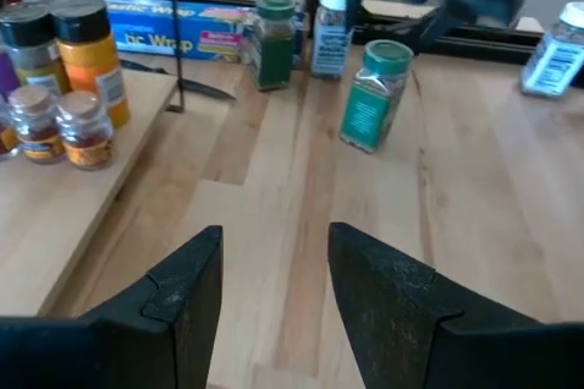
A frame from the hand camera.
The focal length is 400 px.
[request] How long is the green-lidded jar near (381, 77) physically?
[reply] The object referred to as the green-lidded jar near (381, 77) is roughly 11.0 cm long.
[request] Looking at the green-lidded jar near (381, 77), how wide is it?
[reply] The width across the green-lidded jar near (381, 77) works out to 4.8 cm.
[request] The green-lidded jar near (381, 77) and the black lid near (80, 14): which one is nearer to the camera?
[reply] Checking the green-lidded jar near (381, 77) against the black lid near (80, 14), the one with less depth is the black lid.
